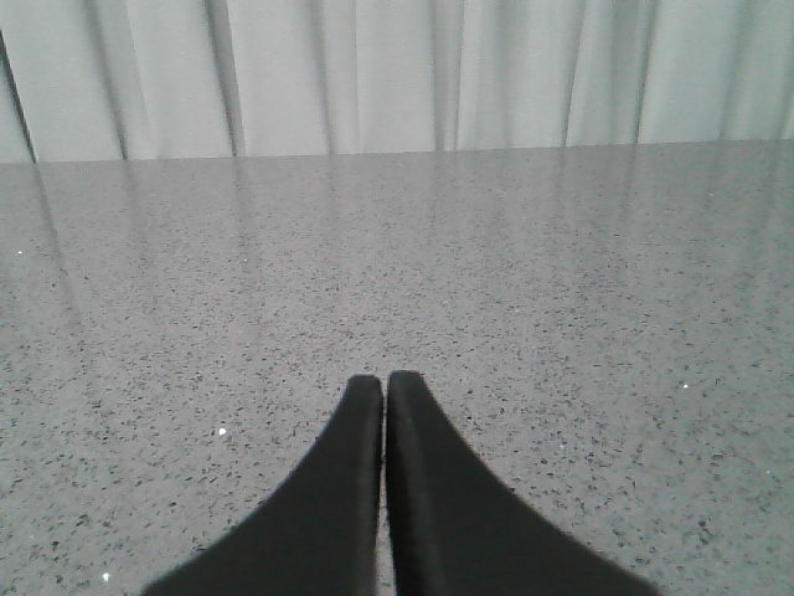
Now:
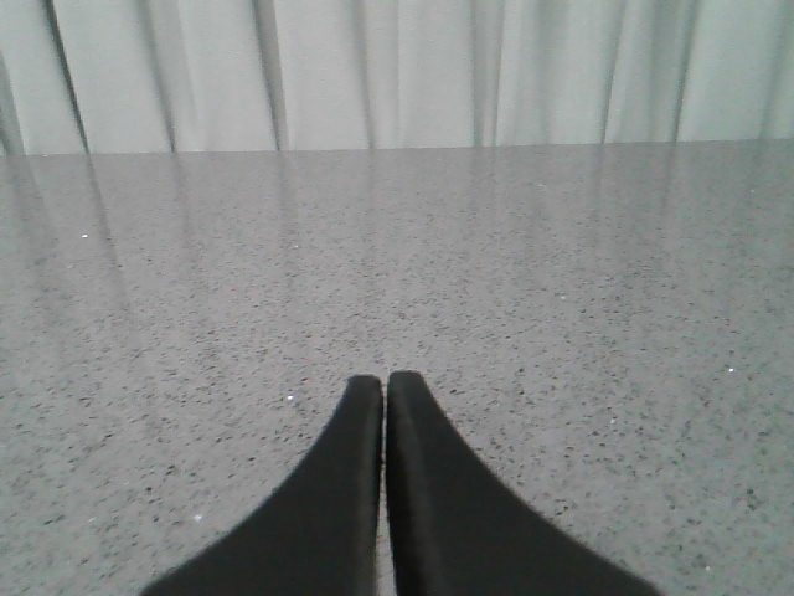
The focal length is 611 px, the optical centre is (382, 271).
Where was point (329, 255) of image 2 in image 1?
[278, 268]
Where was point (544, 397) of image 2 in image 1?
[492, 422]
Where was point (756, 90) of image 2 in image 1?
[715, 91]
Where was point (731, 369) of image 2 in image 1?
[685, 385]
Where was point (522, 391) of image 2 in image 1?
[470, 416]
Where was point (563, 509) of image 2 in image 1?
hidden
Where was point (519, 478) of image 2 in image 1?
hidden
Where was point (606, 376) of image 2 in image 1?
[557, 397]
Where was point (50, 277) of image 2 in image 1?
out of view
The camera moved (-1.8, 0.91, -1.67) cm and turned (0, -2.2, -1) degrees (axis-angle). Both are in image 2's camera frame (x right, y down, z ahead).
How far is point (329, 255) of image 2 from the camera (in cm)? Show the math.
Same point in image 1: (278, 268)
Lens distortion: small
With the camera's turn undone = (278, 268) rotated by (0, 2.2, 1) degrees = (302, 266)
Parallax in x = 302 - 329 = -27 px
Pixels from centre = 302 - 382 = -80 px
Depth = (focal length · move right - pixels from centre · move ahead) / parallax = (611 · (-1.8) - (-80) · (-1.67)) / (-27) = (-1099.8 - 133.6) / (-27) = -1233.4 / (-27) = 45.7 cm
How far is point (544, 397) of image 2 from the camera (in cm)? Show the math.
Same point in image 1: (492, 422)
Lens distortion: small
With the camera's turn undone = (492, 422) rotated by (0, 2.2, 1) degrees = (514, 425)
Parallax in x = 514 - 544 = -30 px
Pixels from centre = 514 - 382 = 132 px
Depth = (focal length · move right - pixels from centre · move ahead) / parallax = (611 · (-1.8) - 132 · (-1.67)) / (-30) = (-1099.8 - (-220.44)) / (-30) = -879.36 / (-30) = 29.3 cm
